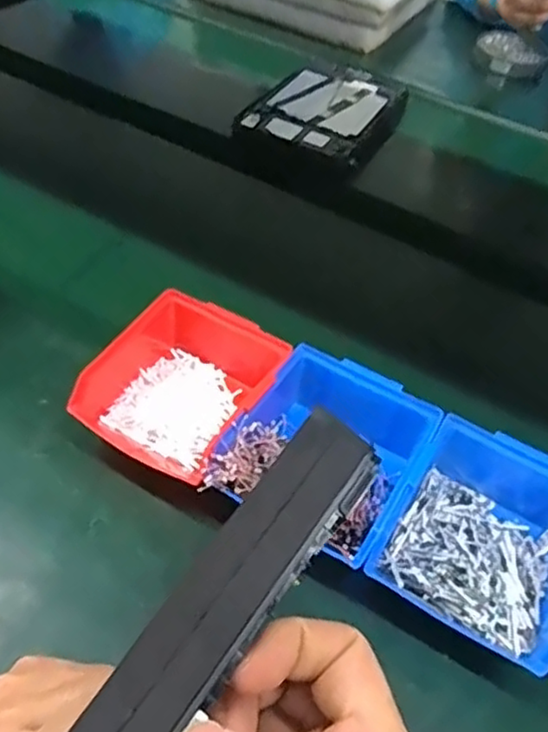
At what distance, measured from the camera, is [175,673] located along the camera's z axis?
17.5 cm

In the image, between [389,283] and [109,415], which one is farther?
[389,283]

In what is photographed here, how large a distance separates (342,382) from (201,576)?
34.3 centimetres

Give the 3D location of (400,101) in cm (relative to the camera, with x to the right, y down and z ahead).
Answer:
(17.3, -36.3, 94.7)

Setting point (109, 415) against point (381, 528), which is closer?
point (381, 528)

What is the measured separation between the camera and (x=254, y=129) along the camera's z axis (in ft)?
2.767

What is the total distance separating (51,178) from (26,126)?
0.267 feet

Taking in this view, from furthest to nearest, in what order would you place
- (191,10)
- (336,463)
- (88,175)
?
(191,10), (88,175), (336,463)

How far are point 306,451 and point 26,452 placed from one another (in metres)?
0.360

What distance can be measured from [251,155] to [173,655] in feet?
2.550

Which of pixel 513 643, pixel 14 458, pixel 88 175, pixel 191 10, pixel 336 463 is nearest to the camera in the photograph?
pixel 336 463

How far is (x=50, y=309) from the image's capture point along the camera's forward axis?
61.9cm

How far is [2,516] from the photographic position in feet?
1.541

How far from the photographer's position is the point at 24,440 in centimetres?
50.8

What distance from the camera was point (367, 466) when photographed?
208 millimetres

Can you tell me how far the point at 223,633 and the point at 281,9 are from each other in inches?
44.26

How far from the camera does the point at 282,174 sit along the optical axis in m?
0.871

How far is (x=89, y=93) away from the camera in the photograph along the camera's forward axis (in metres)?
0.909

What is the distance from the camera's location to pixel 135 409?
52.3 centimetres

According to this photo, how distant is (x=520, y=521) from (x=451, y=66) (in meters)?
1.017

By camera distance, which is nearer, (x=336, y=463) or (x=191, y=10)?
(x=336, y=463)

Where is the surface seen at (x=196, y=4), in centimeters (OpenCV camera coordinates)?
(-13.4, -61.6, 116.0)

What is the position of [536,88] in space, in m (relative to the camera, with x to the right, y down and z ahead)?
(0.432, -0.456, 1.149)
